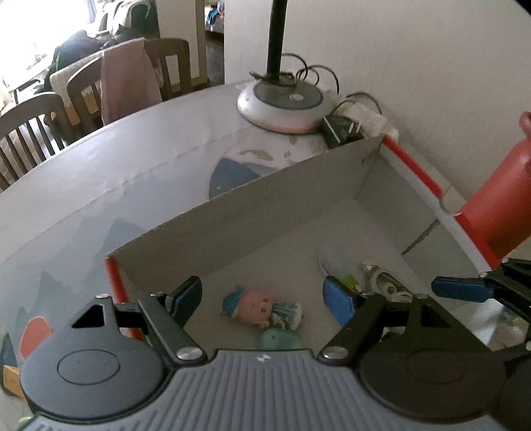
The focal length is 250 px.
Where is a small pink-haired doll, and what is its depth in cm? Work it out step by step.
Pixel: (253, 306)
Opposite edges: (224, 297), (300, 320)
Apparent size = sqrt((300 - 224)**2 + (320 - 297)**2) = 79 px
Physical size ~ 7.1 cm
Depth = focal length * physical size / apparent size = 250 * 7.1 / 79 = 22.5 cm
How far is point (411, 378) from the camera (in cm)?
4.3
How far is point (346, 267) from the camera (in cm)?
26.3
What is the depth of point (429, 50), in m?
0.303
